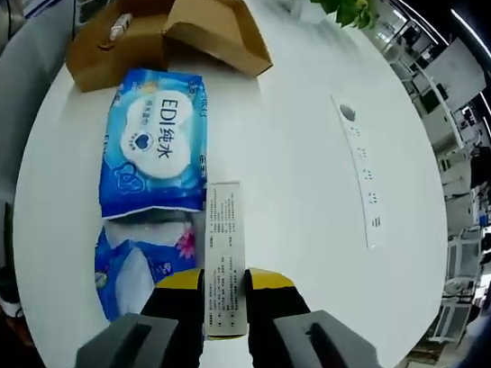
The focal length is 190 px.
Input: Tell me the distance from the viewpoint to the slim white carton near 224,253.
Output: The slim white carton near 224,253 sits about 12.0 centimetres away.
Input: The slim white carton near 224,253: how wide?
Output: Somewhere near 2.6 centimetres.
